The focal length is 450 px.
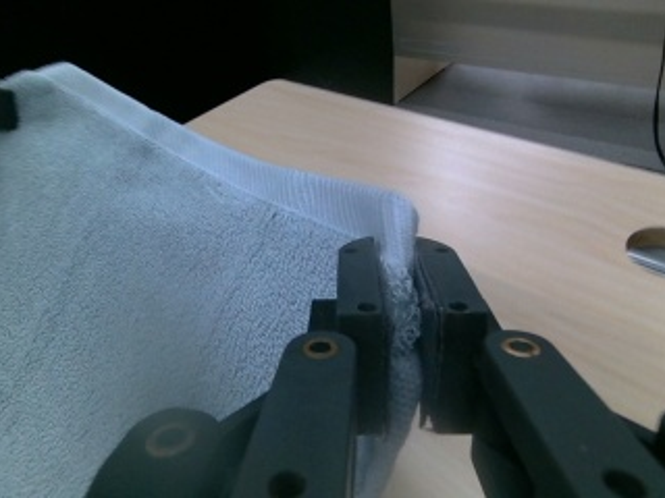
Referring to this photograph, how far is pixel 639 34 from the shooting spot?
3.678ft

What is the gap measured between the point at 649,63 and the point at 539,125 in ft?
1.494

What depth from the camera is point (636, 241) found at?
31.0cm

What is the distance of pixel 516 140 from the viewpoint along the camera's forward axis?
1.393 ft

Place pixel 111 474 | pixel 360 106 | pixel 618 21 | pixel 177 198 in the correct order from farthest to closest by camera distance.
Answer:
pixel 618 21, pixel 360 106, pixel 177 198, pixel 111 474

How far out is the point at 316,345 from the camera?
71 mm

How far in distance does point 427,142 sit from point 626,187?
18.4 cm

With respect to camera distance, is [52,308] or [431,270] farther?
[52,308]

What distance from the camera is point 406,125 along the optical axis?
19.09 inches

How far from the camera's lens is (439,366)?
0.078 m

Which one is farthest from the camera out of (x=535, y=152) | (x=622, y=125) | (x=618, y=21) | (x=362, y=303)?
(x=622, y=125)

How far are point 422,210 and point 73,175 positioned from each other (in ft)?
0.820

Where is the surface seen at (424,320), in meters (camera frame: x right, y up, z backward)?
(0.018, -0.014, -0.085)

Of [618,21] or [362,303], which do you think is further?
[618,21]

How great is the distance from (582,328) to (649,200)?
0.459ft

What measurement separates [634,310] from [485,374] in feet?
0.838

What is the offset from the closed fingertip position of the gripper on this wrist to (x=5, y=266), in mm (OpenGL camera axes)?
(-187, -1, -133)

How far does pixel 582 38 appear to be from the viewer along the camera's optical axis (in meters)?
1.220

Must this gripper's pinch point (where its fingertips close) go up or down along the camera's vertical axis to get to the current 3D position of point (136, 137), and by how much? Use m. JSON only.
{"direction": "up", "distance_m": 0.068}

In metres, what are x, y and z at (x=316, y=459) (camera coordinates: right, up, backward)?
(-0.002, -0.023, -0.050)

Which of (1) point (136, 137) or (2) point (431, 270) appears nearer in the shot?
(2) point (431, 270)

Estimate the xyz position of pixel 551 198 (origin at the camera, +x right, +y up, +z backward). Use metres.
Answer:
(0.176, 0.041, -0.354)

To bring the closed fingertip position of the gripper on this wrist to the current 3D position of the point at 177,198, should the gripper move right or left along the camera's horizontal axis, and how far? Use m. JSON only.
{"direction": "left", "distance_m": 0.089}

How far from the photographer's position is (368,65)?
1330mm

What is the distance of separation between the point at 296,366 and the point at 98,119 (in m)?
0.245

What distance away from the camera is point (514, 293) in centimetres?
29.4

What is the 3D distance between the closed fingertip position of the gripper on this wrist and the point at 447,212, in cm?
27.1
